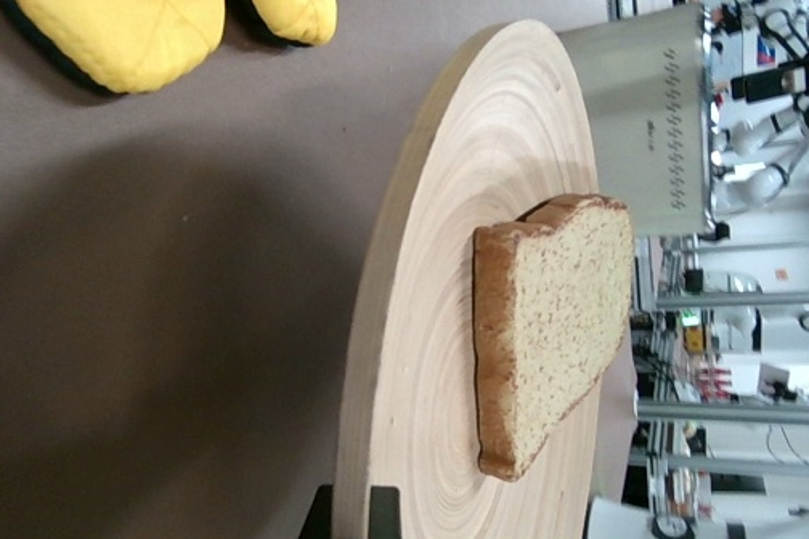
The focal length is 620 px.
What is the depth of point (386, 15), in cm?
38.1
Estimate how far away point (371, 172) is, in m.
0.358
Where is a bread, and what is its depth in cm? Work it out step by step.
Pixel: (552, 273)
Opposite edges: (553, 199), (553, 430)
Size in pixels = 430 − 199 = 231 px
True size ≈ 10.6 cm
Distance from the camera = focal length × true size ÷ size in pixels = 620 × 10.6 ÷ 231 = 28.5 cm
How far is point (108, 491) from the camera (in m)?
0.200
